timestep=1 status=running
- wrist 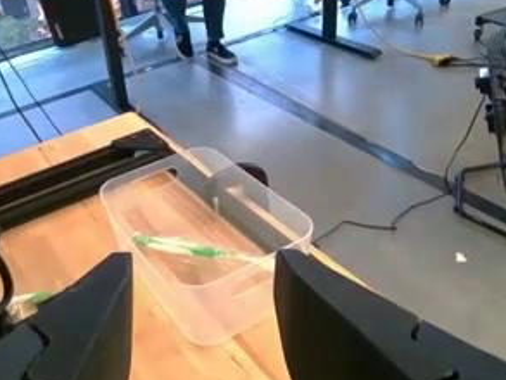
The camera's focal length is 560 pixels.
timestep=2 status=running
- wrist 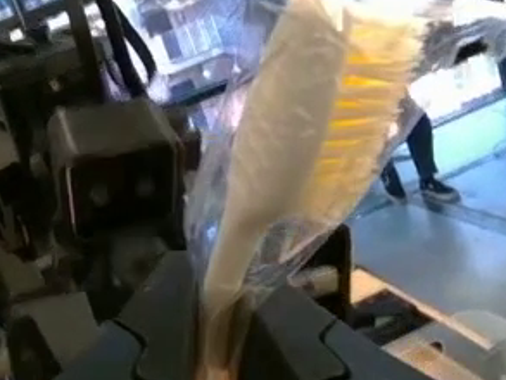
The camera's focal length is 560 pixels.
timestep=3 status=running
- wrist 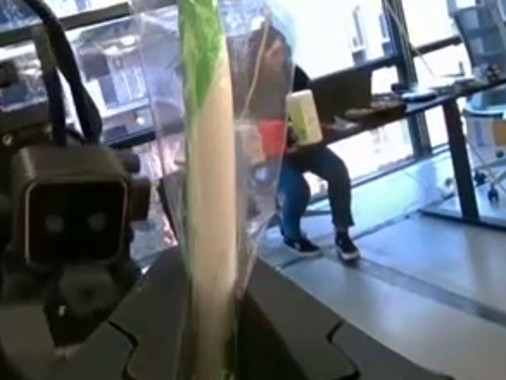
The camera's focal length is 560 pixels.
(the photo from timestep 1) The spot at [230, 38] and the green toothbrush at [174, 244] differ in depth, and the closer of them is the green toothbrush at [174, 244].
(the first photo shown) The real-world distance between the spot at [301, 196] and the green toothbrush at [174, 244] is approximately 161 cm.
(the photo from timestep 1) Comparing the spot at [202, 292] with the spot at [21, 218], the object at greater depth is the spot at [21, 218].
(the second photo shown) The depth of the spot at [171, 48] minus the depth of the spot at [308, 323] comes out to 348 cm.
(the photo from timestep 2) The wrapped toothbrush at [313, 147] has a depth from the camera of 8 cm.
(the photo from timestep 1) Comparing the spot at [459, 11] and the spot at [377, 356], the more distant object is the spot at [459, 11].
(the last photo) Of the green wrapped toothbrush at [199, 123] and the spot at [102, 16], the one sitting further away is the spot at [102, 16].
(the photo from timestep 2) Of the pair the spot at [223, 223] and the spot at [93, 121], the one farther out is the spot at [93, 121].
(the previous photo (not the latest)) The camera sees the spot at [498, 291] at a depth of 226 cm.
